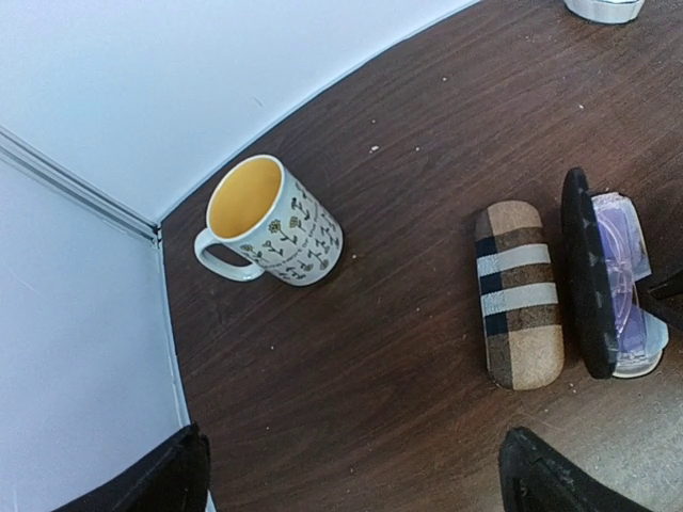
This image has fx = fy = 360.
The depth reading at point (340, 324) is 35 centimeters.
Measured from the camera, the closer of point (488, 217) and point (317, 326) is point (488, 217).
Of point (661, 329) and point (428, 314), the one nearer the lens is point (661, 329).
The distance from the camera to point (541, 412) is 24 centimeters.
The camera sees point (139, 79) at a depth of 41 centimeters.
